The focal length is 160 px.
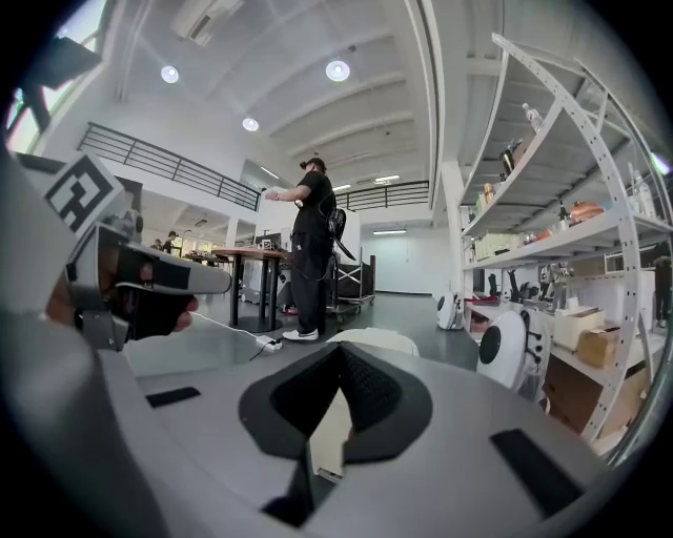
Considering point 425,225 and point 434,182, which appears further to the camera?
point 425,225

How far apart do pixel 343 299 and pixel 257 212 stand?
4664 mm

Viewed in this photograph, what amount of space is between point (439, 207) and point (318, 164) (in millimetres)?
2929

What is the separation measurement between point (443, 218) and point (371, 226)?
2.027 meters

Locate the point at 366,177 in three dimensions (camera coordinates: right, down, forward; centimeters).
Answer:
(119.1, -371.8, 610.0)

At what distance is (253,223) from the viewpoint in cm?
500.6

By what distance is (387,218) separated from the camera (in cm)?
414.3

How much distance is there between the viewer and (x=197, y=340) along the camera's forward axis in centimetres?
88.9

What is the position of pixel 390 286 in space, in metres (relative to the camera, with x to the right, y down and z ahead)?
(1.603, 0.635, 4.675)

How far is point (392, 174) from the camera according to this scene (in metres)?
5.611

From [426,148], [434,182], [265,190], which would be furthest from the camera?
[265,190]

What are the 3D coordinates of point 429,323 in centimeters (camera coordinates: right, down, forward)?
(110.8, 69.9, 170.6)

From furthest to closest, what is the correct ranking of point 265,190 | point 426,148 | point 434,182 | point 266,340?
1. point 265,190
2. point 426,148
3. point 434,182
4. point 266,340

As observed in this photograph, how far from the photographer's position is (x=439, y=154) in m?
1.816

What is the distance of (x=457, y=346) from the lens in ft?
3.338

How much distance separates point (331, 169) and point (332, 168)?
8.0 cm

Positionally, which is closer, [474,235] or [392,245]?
[474,235]

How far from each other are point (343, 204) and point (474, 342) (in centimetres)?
495.2

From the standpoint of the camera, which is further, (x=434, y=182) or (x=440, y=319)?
(x=434, y=182)

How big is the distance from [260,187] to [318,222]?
5.666 metres

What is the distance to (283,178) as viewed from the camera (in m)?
5.714

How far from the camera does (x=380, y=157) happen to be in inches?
199.97

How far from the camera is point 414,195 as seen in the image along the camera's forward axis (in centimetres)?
404.8
